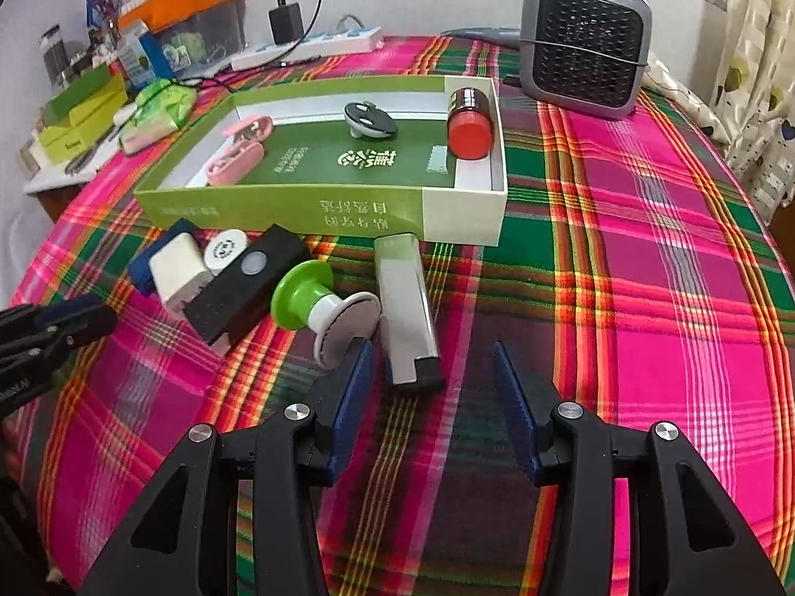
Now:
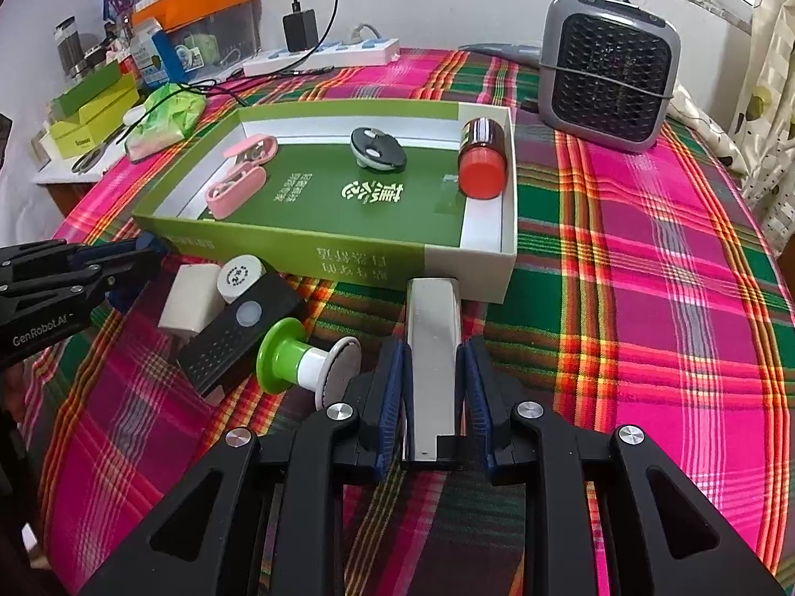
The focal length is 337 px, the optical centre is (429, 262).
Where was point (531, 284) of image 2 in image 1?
[523, 228]
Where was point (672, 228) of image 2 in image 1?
[655, 183]
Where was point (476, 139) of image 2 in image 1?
[463, 105]
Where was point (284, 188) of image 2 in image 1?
[282, 161]
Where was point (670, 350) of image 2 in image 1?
[662, 286]
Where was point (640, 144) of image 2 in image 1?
[619, 110]
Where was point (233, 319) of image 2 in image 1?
[236, 271]
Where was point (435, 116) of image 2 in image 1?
[422, 90]
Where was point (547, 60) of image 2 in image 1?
[526, 36]
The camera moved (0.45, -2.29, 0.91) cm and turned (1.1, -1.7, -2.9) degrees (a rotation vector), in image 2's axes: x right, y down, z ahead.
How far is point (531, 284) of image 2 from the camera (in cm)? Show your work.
Same point in image 1: (523, 228)
Lens distortion: small
Without the rotation = (523, 228) rotated by (-1.1, 1.7, 2.9) degrees = (535, 239)
Disparity in y = 239 - 284 = -45 px
Pixels from centre = 239 - 262 = -23 px
Depth = (focal length · move down - pixels from centre · move ahead) / disparity = (337 · (-2.29) - (-23) · 0.91) / (-45) = (-771.73 - (-20.93)) / (-45) = -750.8 / (-45) = 16.7 cm
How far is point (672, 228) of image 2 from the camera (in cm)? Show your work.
Same point in image 1: (655, 183)
Lens distortion: too large to triangulate
Depth ≈ 19.3 cm
